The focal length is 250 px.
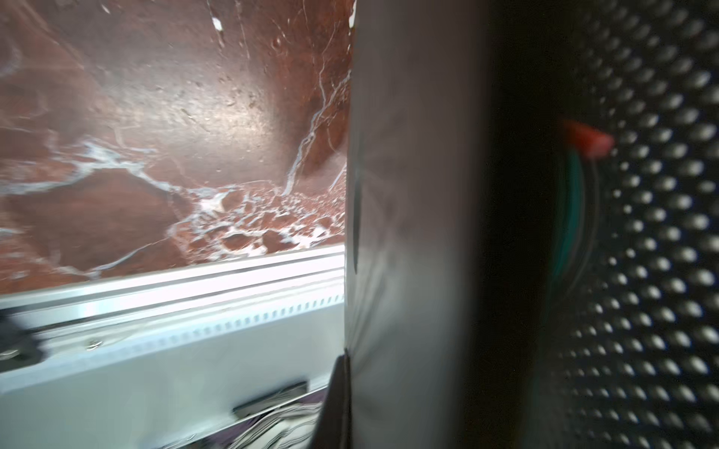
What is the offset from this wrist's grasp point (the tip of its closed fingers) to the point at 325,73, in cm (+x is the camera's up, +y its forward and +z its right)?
(14.3, 7.1, -2.1)

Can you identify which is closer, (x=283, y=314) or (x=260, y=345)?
(x=283, y=314)

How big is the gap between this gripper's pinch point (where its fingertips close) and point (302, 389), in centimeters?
59.5

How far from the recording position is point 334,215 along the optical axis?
0.847 feet

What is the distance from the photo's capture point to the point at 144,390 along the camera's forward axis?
33.9 centimetres

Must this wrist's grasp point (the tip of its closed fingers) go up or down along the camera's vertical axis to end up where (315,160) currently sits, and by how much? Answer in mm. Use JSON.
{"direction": "up", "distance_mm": 99}

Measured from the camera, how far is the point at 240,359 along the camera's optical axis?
0.385 m

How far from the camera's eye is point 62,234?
16.9cm

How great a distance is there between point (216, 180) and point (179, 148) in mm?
30

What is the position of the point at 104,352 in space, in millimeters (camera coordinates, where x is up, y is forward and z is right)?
(-123, 257, -259)

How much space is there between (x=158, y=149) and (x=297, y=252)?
0.148m

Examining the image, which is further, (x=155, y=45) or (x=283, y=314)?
(x=283, y=314)

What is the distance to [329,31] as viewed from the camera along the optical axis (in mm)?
150

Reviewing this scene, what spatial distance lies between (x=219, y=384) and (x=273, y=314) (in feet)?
0.648

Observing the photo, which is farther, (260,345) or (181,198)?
(260,345)

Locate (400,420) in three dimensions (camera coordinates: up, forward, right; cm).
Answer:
(-4.5, 6.1, 1.0)

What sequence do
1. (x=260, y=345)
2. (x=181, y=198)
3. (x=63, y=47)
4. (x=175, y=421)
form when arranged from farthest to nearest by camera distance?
(x=175, y=421)
(x=260, y=345)
(x=181, y=198)
(x=63, y=47)

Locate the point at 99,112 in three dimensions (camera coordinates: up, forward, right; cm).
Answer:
(5.5, 13.5, -13.9)

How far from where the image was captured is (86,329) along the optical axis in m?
0.230

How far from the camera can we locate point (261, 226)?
230mm

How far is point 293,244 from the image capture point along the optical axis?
0.264 meters

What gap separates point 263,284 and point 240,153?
15.9cm

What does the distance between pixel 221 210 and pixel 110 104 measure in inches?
3.46

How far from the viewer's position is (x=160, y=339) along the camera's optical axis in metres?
0.279

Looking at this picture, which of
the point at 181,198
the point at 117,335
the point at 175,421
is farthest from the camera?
the point at 175,421

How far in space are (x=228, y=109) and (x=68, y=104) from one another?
73 mm
